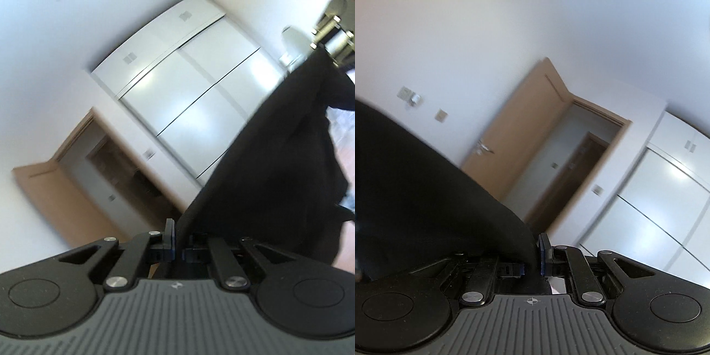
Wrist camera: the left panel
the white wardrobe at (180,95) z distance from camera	235.1 cm.
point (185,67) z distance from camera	229.4 cm.
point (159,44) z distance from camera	225.3 cm.
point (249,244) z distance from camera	8.9 cm.
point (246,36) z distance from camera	216.9 cm.
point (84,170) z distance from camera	273.0 cm.
